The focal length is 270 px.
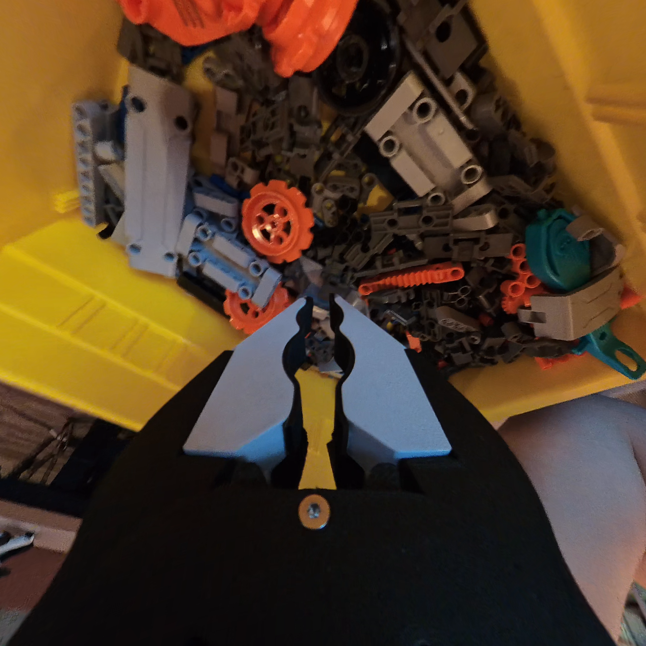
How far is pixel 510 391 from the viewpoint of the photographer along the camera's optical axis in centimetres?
17.9

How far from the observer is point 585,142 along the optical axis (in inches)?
3.35

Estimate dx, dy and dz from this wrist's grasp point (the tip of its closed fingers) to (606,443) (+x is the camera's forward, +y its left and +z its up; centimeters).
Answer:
(3.5, -19.6, -9.8)

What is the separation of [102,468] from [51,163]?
5.069ft

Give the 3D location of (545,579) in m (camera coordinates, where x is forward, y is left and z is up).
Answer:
(0.045, -0.037, -0.043)

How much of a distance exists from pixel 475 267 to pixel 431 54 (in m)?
0.093

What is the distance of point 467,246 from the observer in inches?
5.32

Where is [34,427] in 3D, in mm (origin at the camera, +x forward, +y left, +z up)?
(2469, 2628, -952)

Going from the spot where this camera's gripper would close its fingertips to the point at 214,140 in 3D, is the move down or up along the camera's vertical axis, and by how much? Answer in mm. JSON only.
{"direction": "up", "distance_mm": 70}

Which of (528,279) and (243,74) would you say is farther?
(528,279)

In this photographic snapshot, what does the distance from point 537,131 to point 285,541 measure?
152mm

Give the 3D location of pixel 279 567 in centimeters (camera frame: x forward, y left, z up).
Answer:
(4.4, 0.7, -3.9)

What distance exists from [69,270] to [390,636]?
0.623 ft

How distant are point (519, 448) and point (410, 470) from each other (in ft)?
0.662

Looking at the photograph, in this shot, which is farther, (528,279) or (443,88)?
(528,279)

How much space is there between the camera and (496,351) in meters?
0.176

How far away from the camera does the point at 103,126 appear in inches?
4.71

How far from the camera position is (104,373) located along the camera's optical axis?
0.133 metres

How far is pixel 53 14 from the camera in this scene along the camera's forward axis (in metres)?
0.084

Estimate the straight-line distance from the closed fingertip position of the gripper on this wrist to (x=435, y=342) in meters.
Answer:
0.099

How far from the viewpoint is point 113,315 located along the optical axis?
147 mm

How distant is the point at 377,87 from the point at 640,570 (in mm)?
317

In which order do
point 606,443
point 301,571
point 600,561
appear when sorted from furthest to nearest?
point 606,443 > point 600,561 > point 301,571

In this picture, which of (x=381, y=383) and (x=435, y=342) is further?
(x=435, y=342)

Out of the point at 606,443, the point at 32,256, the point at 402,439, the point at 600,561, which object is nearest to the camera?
the point at 402,439

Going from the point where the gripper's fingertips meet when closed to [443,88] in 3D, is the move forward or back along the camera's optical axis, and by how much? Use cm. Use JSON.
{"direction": "back", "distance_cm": 5.7}

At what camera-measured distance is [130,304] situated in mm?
154
